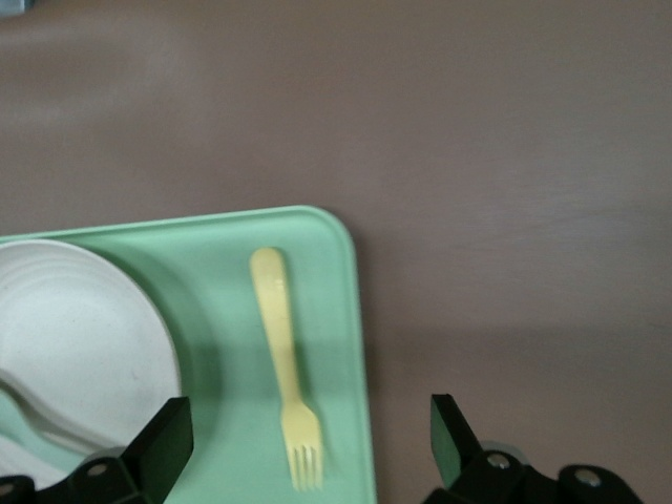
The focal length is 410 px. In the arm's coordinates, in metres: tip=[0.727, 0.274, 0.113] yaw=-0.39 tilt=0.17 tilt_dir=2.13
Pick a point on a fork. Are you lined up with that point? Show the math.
Fork: pixel (299, 422)
Where the gripper would land: (342, 343)
Offset right in the picture: about -0.029 m
Offset up in the picture: about -0.053 m
Picture right, in the arm's axes = (cos(yaw), sin(yaw)) = (cos(-0.39), sin(-0.39)) = (0.925, -0.380)
Picture up, in the arm's axes = (-sin(yaw), cos(yaw)) = (0.380, 0.925)
Move = offset right * picture right + offset up * picture up = -0.029 * (0.925, -0.380) + (-0.053) * (0.380, 0.925) = (-0.047, -0.038) m
New position = tip + move = (0.727, 0.274) + (-0.047, -0.038) = (0.680, 0.236) m
Length of the move = sqrt((-0.047)^2 + (-0.038)^2) = 0.060 m
Lined up (within 0.02 m)? 0.060 >= 0.02, so no
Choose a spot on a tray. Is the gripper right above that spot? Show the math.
Tray: pixel (187, 261)
Where the gripper would land: (342, 343)
Offset right in the picture: about -0.105 m
Offset up in the picture: about 0.053 m
Picture right, in the arm's axes = (cos(yaw), sin(yaw)) = (cos(-0.39), sin(-0.39)) = (0.925, -0.380)
Picture up, in the arm's axes = (-sin(yaw), cos(yaw)) = (0.380, 0.925)
Move = offset right * picture right + offset up * picture up = -0.105 * (0.925, -0.380) + 0.053 * (0.380, 0.925) = (-0.077, 0.089) m
New position = tip + move = (0.727, 0.274) + (-0.077, 0.089) = (0.650, 0.363) m
Length of the move = sqrt((-0.077)^2 + 0.089^2) = 0.118 m
Lined up (within 0.02 m)? 0.118 >= 0.02, so no
